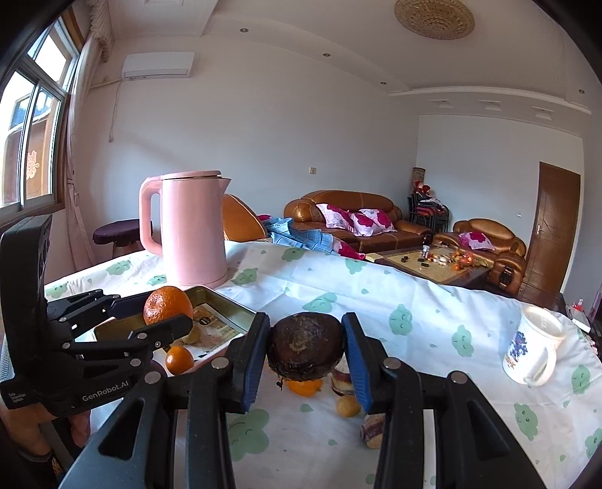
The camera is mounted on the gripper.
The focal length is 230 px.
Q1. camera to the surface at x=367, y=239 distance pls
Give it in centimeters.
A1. 253.1 cm

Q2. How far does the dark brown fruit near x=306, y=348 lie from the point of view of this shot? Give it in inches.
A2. 3.9 in

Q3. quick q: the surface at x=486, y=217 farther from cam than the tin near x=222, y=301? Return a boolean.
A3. True

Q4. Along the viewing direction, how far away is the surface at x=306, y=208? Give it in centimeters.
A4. 262.2 cm

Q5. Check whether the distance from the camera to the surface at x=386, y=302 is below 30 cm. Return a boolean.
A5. False

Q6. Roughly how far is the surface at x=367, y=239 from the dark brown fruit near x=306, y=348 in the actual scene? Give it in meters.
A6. 2.548 m

